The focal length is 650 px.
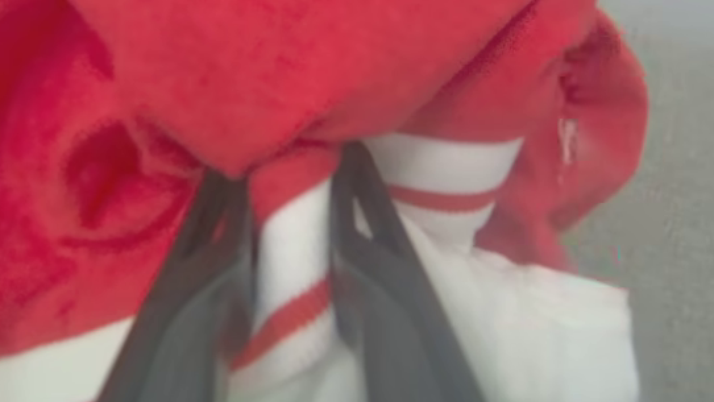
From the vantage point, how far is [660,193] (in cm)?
29.9

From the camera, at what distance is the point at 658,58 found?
36.2 cm

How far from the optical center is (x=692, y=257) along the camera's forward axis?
27.9cm

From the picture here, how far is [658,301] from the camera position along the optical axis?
10.51 inches

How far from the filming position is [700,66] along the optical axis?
0.36 meters

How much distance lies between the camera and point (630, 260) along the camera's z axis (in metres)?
0.28

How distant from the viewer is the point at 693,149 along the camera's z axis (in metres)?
0.32

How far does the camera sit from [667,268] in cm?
27.6
